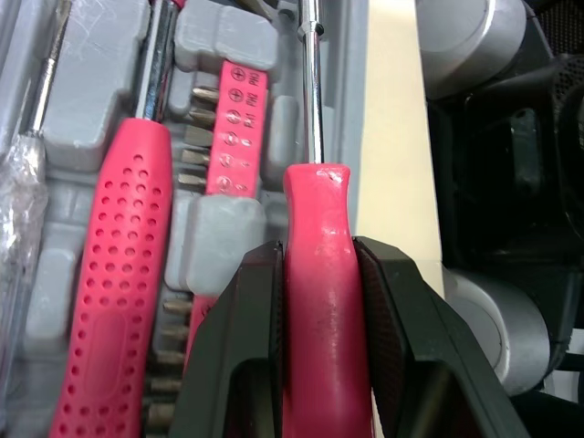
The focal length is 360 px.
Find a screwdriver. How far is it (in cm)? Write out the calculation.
Pixel: (100, 401)
Edge pixels: (91, 213), (167, 227)
Size in the image = sqrt((167 - 91)**2 + (227 - 213)**2) = 77 px
Physical size ~ 2.1 cm
Depth = focal length * physical size / size in the image = 360 * 2.1 / 77 = 9.8 cm
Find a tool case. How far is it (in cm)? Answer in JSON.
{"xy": [94, 91], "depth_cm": 10.3}
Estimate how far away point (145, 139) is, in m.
0.106
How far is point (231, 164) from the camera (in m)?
0.111
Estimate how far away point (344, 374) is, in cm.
7.5
